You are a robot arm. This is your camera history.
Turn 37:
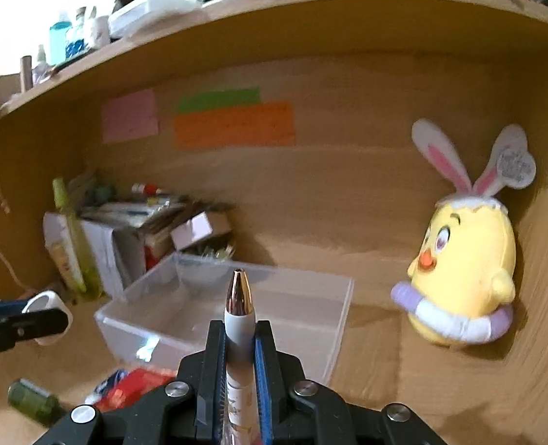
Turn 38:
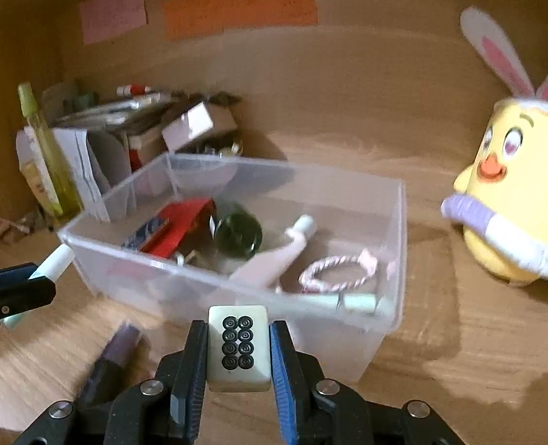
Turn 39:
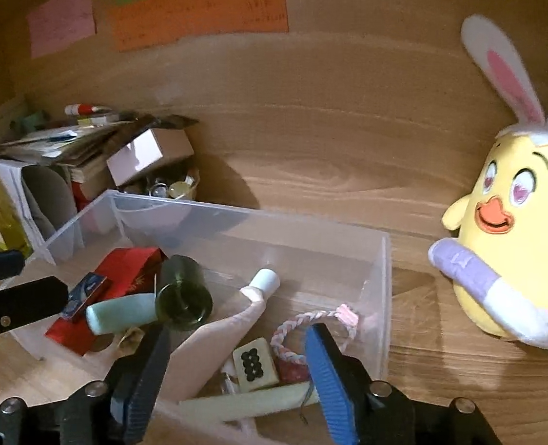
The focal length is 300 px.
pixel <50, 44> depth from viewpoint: 11.4in.
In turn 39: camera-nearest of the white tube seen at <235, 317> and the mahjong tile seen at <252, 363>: The mahjong tile.
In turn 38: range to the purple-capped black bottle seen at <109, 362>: 6.6in.
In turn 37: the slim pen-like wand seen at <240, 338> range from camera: 4.0in.
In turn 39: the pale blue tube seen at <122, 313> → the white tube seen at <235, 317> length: 3.3in.
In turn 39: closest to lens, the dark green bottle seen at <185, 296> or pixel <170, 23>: The dark green bottle seen at <185, 296>.
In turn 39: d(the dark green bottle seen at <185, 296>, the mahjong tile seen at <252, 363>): 2.5in.
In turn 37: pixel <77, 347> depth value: 12.9in.
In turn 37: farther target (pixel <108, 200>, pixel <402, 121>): Pixel <108, 200>.
